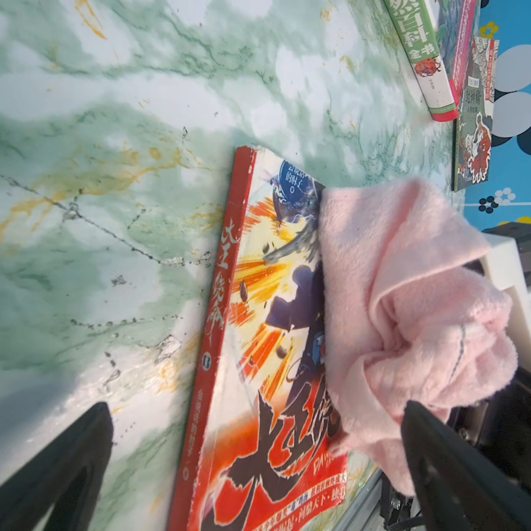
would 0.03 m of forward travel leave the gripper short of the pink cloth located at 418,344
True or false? true
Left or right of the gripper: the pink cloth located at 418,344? right
